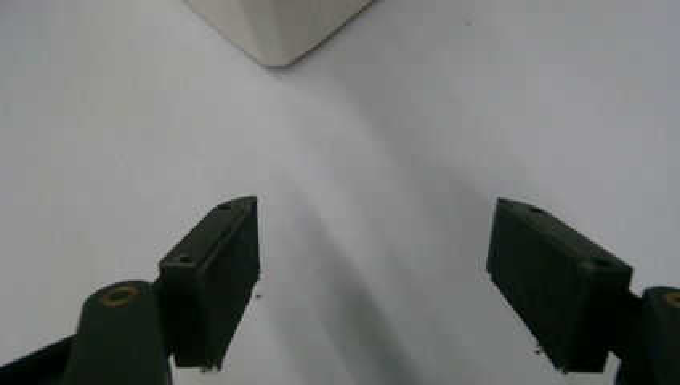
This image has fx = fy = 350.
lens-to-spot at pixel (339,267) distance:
5.6 in
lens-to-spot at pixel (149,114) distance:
6.5 in
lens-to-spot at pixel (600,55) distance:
6.7 in
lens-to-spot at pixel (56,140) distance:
6.4 in
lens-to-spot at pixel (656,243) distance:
5.6 in
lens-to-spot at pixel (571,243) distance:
2.9 in
